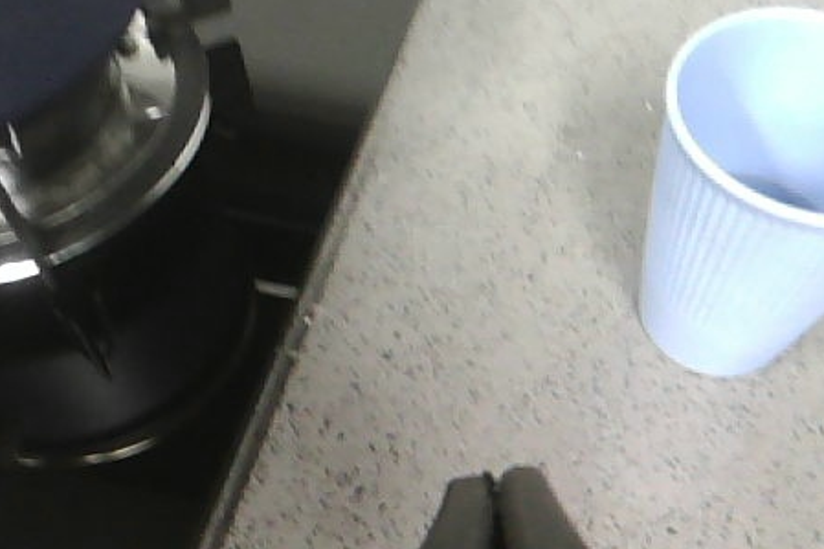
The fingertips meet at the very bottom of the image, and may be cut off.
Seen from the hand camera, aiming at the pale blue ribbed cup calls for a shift up.
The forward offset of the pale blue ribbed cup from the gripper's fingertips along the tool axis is 19.4 centimetres.
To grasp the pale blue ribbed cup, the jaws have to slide right.
